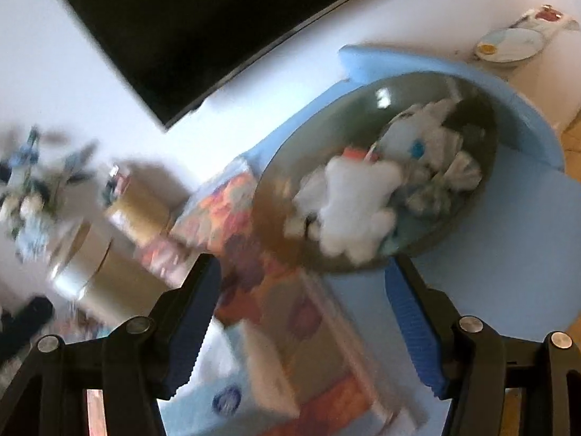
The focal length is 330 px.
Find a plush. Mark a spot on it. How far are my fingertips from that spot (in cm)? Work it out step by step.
Where the fingertips would meet: at (303, 263), depth ≈ 12.9 cm
Plush: at (354, 217), depth ≈ 27.3 cm
Ahead = object depth − fingertip depth = 27.3 − 12.9 = 14.4 cm
Right of the fingertips ≈ 4.5 cm
Down from the fingertips ≈ 0.1 cm
Total distance = √(ahead² + right² + down²) = √(14.4² + 4.5² + 0.1²) = 15.1 cm
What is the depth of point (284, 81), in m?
0.61
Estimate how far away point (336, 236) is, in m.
0.28
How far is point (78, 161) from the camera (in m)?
0.53
